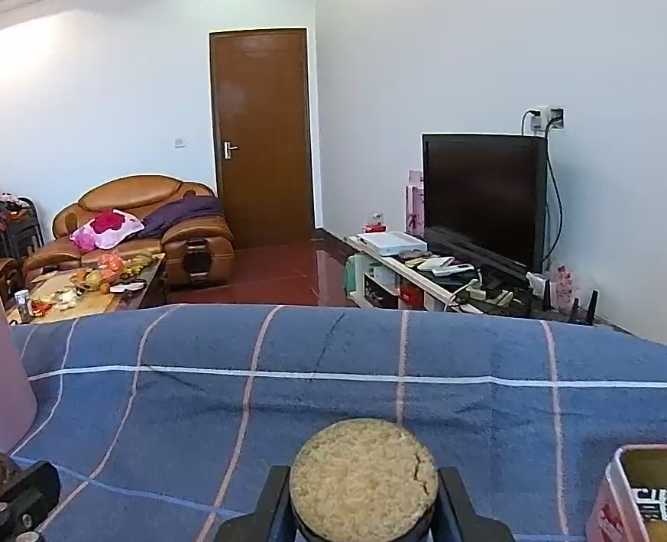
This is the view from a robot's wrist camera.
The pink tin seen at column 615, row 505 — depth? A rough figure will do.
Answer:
15 centimetres
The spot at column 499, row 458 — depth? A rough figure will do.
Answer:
22 centimetres
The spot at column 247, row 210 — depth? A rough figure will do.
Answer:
424 centimetres
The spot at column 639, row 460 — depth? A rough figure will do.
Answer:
18 centimetres
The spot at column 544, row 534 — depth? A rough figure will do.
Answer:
18 centimetres
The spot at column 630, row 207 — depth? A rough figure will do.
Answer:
117 centimetres
